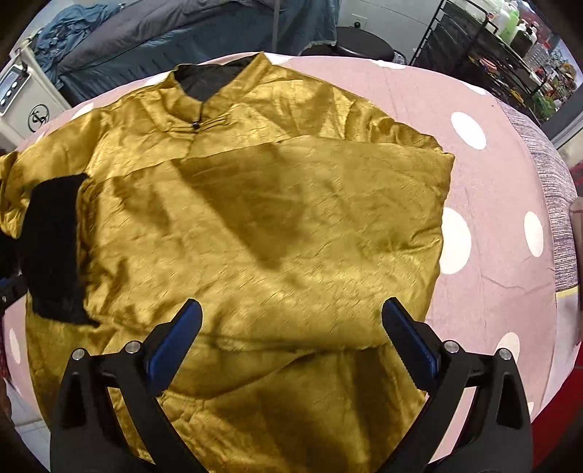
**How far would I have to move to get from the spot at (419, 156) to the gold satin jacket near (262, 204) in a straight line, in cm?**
approx 13.1 centimeters

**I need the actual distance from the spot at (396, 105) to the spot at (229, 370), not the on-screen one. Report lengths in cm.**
About 35.6 centimeters apart.

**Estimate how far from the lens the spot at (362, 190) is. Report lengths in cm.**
About 15.2 centimeters from the camera.

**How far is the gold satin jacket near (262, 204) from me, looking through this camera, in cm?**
I'd say 16.4 centimeters.

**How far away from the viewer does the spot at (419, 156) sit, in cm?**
Maybe 15.1 centimeters.

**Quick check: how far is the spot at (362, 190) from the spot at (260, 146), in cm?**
Looks like 8.2 centimeters.

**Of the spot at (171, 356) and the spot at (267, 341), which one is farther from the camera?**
The spot at (267, 341) is deeper.

